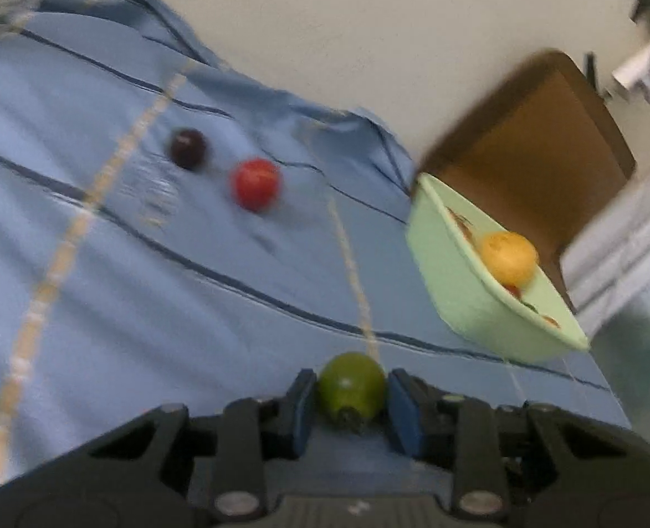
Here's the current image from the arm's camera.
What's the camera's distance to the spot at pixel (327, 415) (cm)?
It's 16.0 cm away.

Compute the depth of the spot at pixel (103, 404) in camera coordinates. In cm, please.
Roughly 10.8 cm from the viewpoint.

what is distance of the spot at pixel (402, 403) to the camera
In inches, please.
About 4.9 in from the camera.

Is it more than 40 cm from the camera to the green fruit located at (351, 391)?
no

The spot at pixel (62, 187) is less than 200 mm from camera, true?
yes

